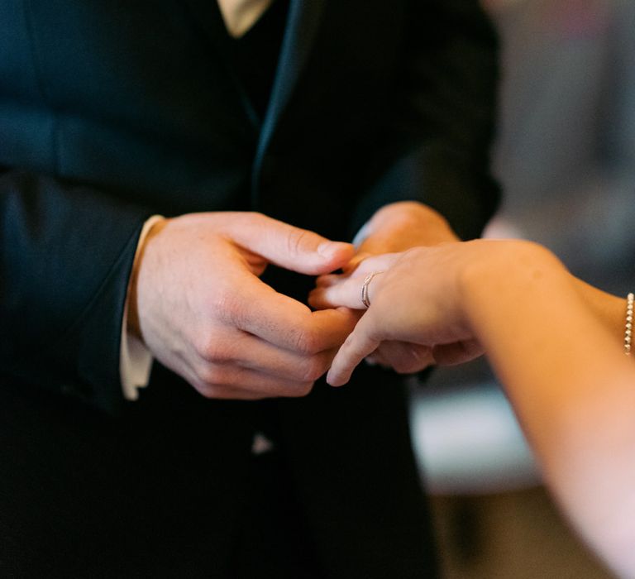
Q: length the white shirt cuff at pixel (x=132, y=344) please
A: 11.1 cm.
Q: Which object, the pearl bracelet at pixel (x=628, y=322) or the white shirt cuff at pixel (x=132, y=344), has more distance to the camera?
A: The white shirt cuff.
